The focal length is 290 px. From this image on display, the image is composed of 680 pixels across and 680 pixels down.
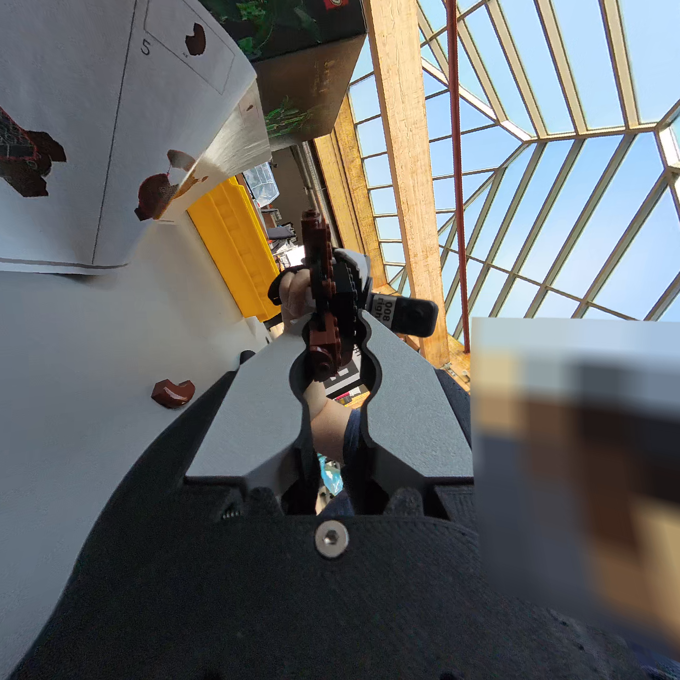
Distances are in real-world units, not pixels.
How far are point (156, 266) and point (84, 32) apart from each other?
19.9cm

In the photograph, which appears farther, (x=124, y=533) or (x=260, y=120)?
(x=260, y=120)

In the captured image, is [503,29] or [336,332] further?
[503,29]

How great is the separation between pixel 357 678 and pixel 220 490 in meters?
0.039

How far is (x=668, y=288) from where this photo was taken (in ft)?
12.444

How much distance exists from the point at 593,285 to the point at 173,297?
20.140 feet

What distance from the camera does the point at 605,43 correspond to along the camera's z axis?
144.47 inches

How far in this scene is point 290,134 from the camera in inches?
14.35

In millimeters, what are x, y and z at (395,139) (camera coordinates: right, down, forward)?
(776, -2831, 4018)

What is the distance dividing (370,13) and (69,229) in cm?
490.1

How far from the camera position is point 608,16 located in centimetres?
339.0

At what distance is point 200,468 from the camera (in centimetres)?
6.6

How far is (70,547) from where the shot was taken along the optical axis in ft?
0.408

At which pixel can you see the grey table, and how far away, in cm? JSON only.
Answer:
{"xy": [92, 349], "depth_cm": 17.8}

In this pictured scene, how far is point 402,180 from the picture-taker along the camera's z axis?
14.170 feet

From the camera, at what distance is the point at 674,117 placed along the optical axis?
145.62 inches

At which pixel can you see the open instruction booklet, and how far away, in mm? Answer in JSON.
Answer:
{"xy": [110, 129], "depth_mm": 166}

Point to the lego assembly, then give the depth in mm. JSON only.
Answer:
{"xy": [323, 331], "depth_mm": 116}

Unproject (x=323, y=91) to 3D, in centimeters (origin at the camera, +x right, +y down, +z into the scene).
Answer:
(-1.7, -25.5, 29.3)

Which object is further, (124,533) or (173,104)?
(173,104)
